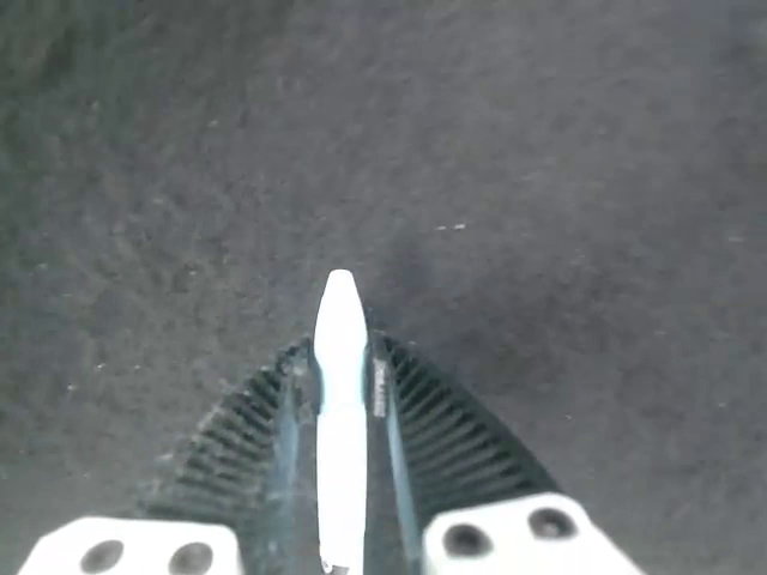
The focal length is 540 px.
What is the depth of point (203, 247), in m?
0.133
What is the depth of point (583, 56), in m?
0.119
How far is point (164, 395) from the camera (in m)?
0.149
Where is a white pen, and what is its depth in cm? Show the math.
Pixel: (340, 395)
Opposite edges: (316, 422), (366, 422)
Size in pixels = 366 - 316 = 50 px
Physical size: about 1.2 cm
Distance from the camera = focal length * physical size / size in pixels = 540 * 1.2 / 50 = 13.0 cm
